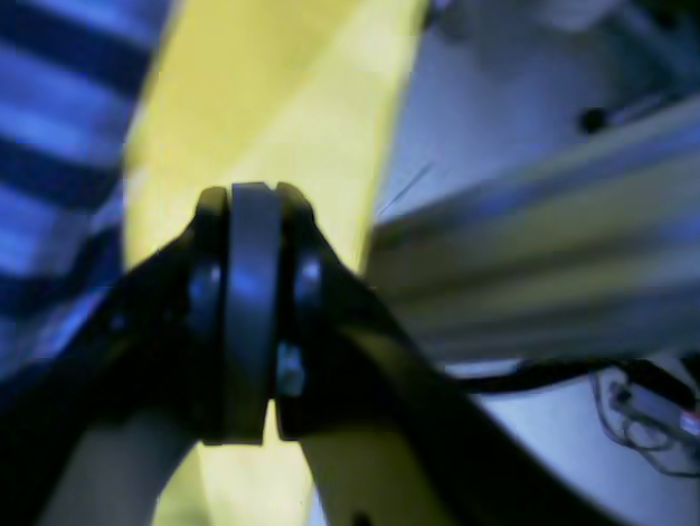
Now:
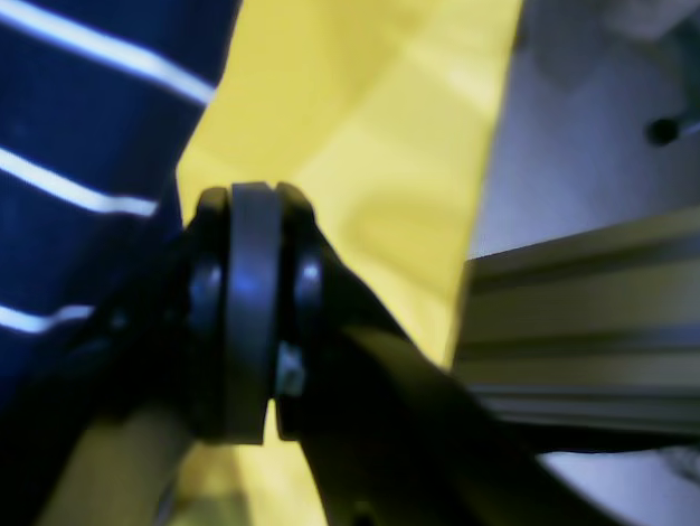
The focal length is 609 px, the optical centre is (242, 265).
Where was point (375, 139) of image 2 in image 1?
[306, 121]
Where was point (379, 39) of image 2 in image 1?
[308, 33]
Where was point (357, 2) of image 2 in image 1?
[287, 0]
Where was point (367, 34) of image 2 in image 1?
[297, 28]
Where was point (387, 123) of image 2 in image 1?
[317, 107]
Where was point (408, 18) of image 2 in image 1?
[333, 14]
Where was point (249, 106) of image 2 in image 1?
[194, 93]
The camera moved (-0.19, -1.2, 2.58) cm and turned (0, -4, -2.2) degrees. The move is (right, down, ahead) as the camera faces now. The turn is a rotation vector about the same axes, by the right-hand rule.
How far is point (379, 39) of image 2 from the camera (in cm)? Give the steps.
In image 1: (308, 33)
Lens distortion: small
Without the rotation = (308, 33) rotated by (0, 4, 2.2) degrees = (360, 34)
Shift in x = 360 - 379 = -19 px
Pixels from centre = 360 - 242 = 118 px
Depth = (focal length * move right - pixels from centre * move ahead) / shift = (609 * (-0.19) - 118 * 2.58) / (-19) = (-115.71 - 304.44) / (-19) = -420.15 / (-19) = 22.1 cm
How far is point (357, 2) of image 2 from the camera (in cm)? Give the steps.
In image 1: (287, 0)
Lens distortion: small
Without the rotation = (287, 0) rotated by (0, 4, 2.2) degrees = (340, 1)
Shift in x = 340 - 357 = -17 px
Pixels from centre = 340 - 242 = 98 px
Depth = (focal length * move right - pixels from centre * move ahead) / shift = (609 * (-0.19) - 98 * 2.58) / (-17) = (-115.71 - 252.84) / (-17) = -368.55 / (-17) = 21.7 cm
